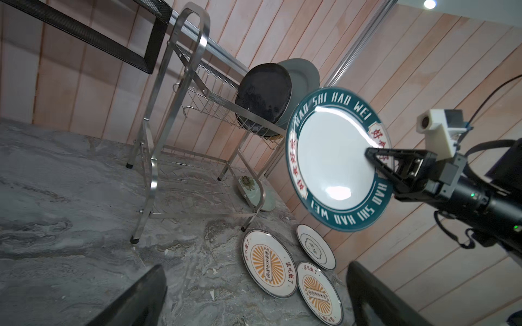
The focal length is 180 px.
Query: Is the glossy black round plate at (x=262, y=96) positioned to the left or right of the gripper in this frame?
Result: Right.
Query: Up or down, and how much, to bring the fingers in line with the glossy black round plate at (x=262, y=96) in the wrist camera picture?
Result: 3.1 cm up.
Query: What is the depth gap between the gripper fingertips and the glossy black round plate at (x=262, y=96), along the approach direction only?
Result: 43.5 cm.
